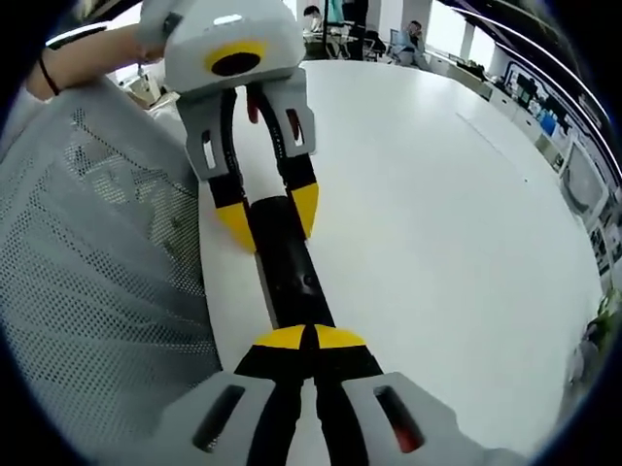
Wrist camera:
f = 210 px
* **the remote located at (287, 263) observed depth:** 0.143 metres
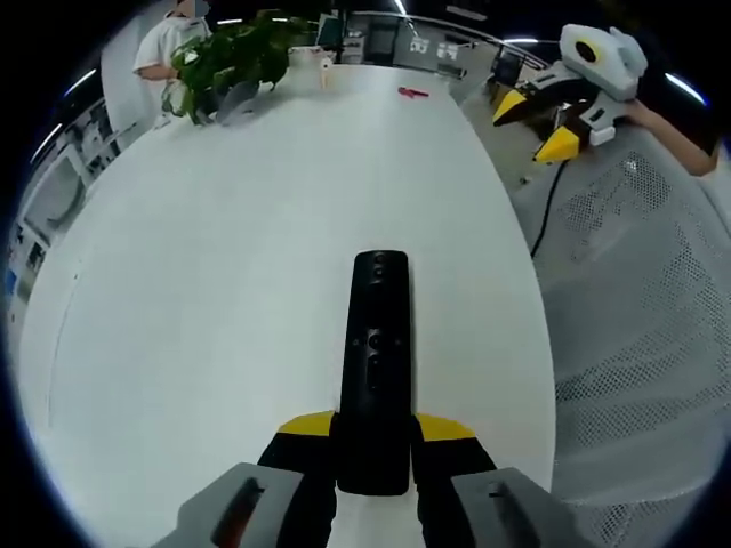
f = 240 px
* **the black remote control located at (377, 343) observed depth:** 0.118 metres
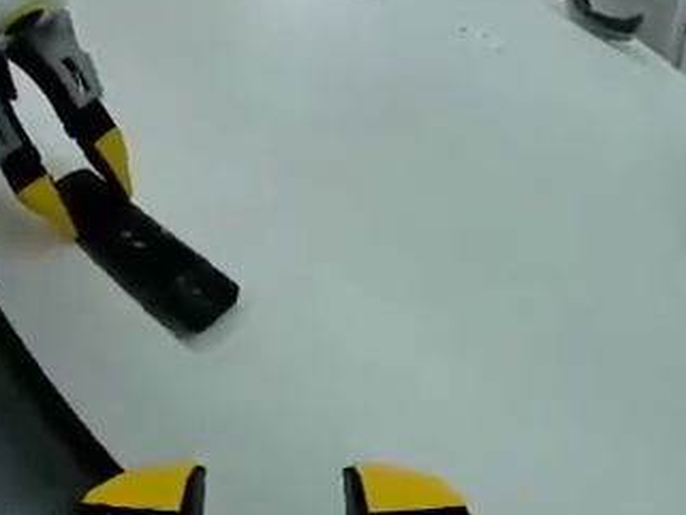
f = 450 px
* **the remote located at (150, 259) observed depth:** 0.233 metres
